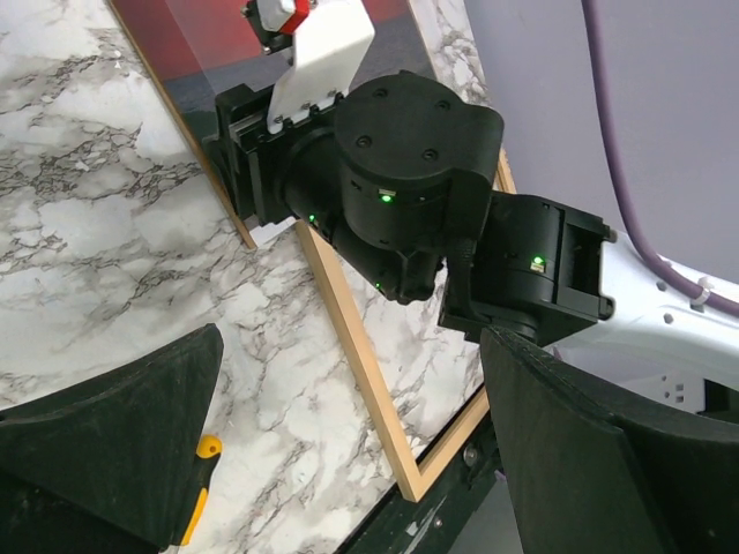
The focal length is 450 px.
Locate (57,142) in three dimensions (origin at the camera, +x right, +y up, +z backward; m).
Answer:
(-0.216, 0.096, -0.305)

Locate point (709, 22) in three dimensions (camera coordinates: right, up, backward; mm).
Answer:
(436, 336, -580)

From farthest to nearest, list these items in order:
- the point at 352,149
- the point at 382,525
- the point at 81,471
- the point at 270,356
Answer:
the point at 382,525 > the point at 270,356 > the point at 352,149 > the point at 81,471

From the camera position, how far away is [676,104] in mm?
632

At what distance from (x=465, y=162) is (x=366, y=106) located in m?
0.048

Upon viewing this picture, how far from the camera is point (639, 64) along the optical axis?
0.640 metres

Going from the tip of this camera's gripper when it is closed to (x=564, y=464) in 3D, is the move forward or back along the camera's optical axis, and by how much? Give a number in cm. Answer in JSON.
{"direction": "back", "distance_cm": 6.1}

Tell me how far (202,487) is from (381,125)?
299 millimetres

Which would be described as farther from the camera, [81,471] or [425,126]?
[425,126]

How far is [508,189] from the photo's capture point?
2.417 feet

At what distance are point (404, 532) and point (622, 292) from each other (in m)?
0.397

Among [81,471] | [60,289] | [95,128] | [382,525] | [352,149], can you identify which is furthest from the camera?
[382,525]

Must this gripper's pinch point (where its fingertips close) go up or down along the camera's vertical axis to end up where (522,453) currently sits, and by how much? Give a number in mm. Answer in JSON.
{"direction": "down", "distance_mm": 23}

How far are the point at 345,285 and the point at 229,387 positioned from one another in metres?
0.148

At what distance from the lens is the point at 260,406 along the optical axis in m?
0.397

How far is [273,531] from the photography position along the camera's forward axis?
1.292 ft

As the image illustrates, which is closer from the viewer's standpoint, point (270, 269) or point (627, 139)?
point (270, 269)

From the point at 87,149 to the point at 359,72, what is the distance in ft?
1.044

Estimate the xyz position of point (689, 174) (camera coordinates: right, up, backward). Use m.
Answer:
(0.465, 0.158, -0.654)

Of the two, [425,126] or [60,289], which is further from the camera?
[60,289]

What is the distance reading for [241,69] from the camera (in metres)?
0.412

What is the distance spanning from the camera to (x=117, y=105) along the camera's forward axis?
336mm

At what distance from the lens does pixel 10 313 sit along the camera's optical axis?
0.915 feet

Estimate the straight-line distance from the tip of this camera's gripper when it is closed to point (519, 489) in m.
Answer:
0.066

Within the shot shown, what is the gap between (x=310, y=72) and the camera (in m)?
0.227

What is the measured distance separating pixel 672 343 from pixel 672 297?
26mm

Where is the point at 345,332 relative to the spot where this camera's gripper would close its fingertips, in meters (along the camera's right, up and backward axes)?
(-0.021, -0.032, -0.309)
